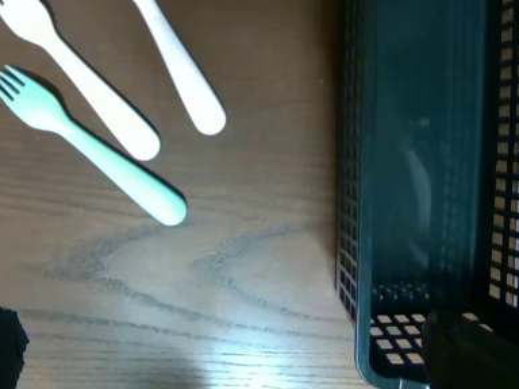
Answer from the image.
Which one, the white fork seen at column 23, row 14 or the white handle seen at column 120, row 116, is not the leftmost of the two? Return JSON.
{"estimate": "the white handle"}
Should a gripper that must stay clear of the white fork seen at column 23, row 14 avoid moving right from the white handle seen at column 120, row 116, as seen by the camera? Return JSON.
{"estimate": "no"}
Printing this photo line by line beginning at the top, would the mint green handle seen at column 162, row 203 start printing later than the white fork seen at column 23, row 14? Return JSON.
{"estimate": "yes"}
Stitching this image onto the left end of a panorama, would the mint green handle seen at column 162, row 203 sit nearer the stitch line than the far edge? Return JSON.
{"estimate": "no"}
